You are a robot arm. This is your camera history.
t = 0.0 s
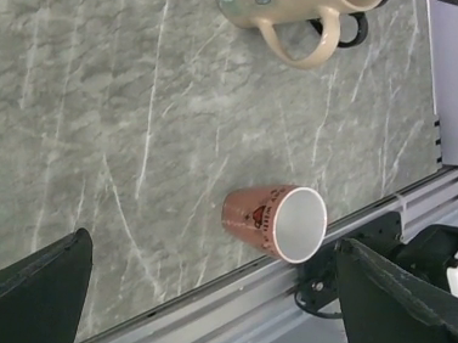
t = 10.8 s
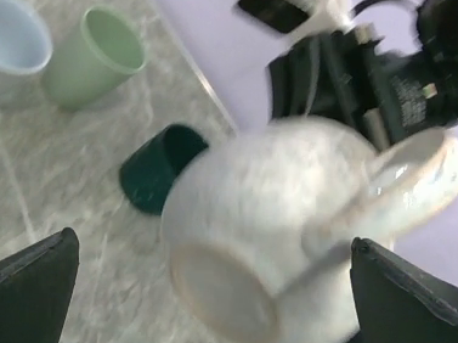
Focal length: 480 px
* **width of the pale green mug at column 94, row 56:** 6.8 cm
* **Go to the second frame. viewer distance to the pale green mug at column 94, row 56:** 46.4 cm
